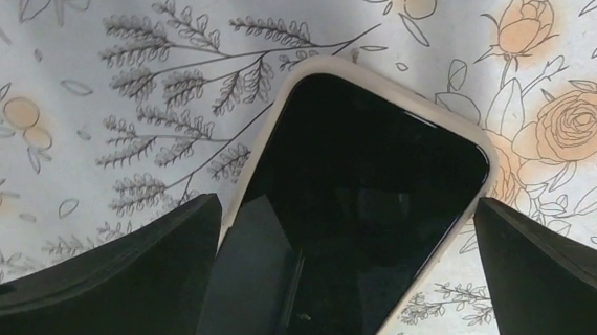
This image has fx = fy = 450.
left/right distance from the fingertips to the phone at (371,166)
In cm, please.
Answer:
right 0.7 cm
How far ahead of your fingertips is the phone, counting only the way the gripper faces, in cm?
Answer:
0.8 cm
